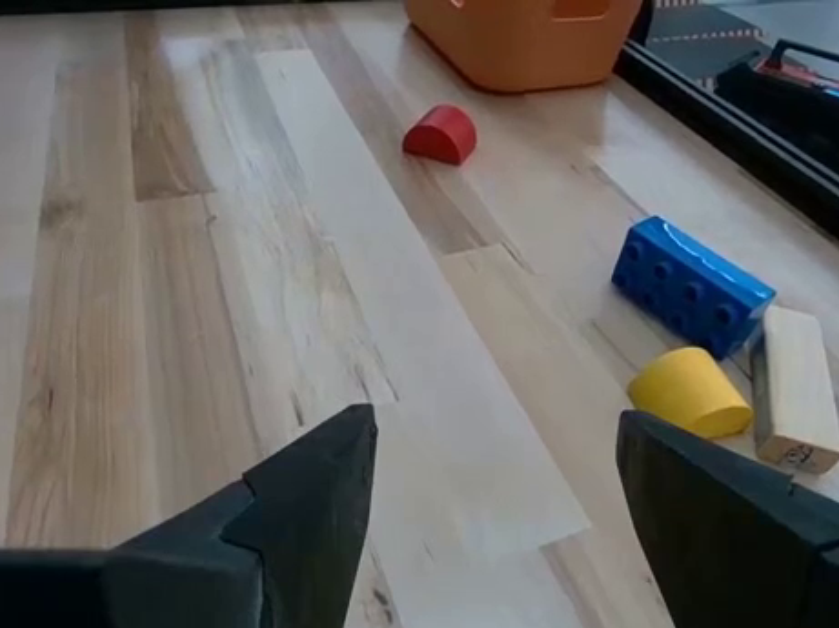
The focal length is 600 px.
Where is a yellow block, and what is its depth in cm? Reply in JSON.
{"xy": [681, 390], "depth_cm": 22.0}
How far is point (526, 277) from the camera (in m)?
0.284
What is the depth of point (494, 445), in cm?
21.6
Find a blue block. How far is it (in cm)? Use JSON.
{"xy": [694, 290], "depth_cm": 24.8}
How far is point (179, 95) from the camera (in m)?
0.386
